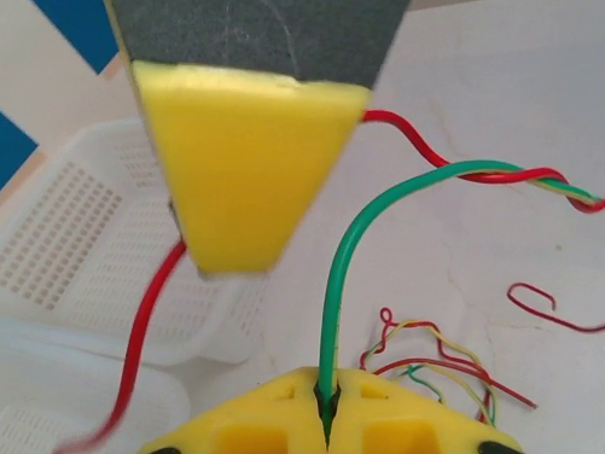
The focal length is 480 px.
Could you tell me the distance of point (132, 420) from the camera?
40.1cm

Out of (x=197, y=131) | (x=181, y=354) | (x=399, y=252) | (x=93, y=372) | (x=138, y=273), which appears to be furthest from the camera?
(x=138, y=273)

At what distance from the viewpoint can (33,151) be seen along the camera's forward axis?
56.3 centimetres

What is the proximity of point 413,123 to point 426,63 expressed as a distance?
103mm

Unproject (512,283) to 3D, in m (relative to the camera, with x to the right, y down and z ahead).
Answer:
(0.162, 0.043, 0.360)

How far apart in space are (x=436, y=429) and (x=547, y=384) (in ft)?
0.953

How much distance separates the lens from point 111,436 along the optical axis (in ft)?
1.367

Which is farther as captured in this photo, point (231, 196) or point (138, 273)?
point (138, 273)

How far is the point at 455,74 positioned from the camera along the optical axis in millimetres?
530

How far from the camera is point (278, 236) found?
0.082 metres

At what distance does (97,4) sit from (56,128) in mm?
176

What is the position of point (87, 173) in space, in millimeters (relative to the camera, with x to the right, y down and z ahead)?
(-267, -67, 599)

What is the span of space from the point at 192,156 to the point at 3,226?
556 millimetres

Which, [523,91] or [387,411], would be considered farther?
[523,91]

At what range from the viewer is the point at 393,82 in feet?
1.860

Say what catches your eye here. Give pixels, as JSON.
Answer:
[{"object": "red wire", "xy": [140, 325]}, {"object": "green wire", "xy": [353, 243]}]

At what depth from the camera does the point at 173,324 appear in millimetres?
471

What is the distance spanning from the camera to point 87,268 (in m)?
0.581
